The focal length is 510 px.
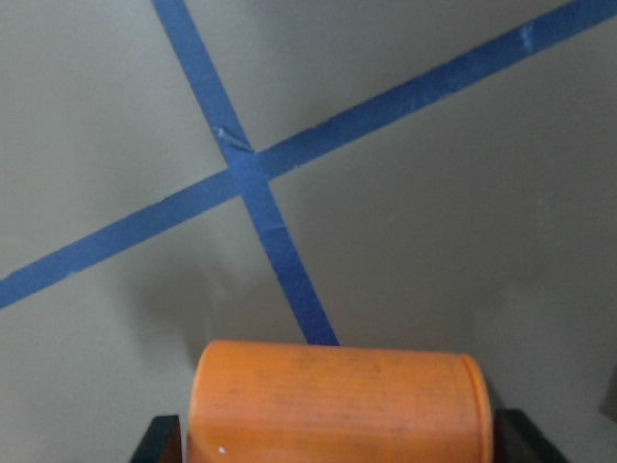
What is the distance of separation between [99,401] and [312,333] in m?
0.082

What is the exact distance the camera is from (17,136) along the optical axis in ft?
0.572

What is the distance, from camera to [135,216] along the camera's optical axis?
0.576 feet

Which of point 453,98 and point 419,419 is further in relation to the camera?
point 453,98

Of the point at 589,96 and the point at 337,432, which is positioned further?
the point at 589,96

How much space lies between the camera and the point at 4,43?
0.565ft

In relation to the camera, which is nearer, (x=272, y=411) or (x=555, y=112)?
(x=272, y=411)

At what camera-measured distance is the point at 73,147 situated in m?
0.174

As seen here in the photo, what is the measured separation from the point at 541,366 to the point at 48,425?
0.579ft

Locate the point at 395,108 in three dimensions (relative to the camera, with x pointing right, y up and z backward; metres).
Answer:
(0.028, 0.040, -0.169)

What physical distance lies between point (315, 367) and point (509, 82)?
0.109m

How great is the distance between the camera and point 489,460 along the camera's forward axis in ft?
0.444

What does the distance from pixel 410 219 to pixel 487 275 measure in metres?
0.032

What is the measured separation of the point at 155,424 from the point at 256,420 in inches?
1.08

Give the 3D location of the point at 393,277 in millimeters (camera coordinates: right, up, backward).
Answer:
(29, -16, -174)

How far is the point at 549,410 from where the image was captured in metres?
0.176

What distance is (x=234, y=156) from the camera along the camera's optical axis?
0.566ft

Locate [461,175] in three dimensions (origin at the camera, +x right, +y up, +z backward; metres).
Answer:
(0.050, 0.018, -0.170)

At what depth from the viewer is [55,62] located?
0.172 m

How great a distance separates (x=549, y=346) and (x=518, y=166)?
0.061 m

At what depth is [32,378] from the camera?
0.182 metres
